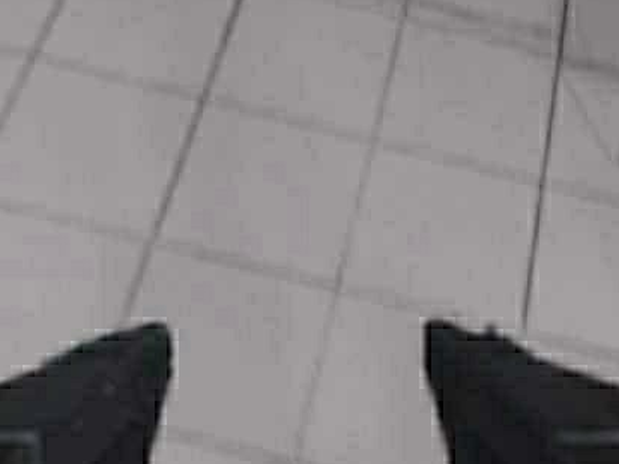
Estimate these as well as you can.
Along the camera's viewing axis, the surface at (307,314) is 1.36 m out.
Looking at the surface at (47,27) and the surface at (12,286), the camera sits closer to the surface at (12,286).
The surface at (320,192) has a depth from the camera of 1.46 m.
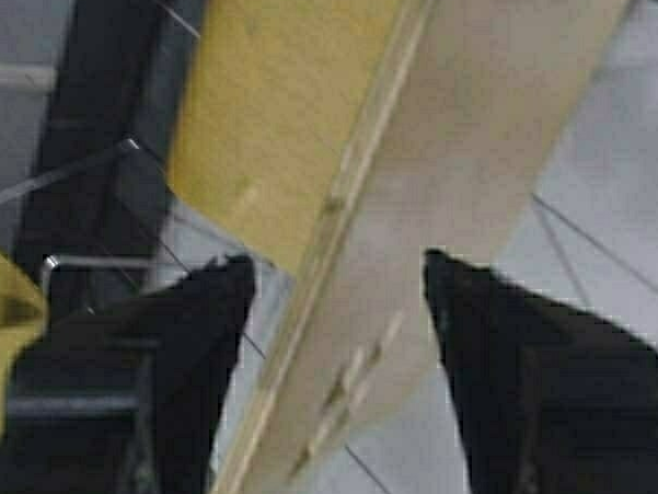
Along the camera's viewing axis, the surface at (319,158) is 0.64 m out.
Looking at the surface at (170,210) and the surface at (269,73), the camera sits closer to the surface at (269,73).
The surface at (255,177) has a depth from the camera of 0.68 m.
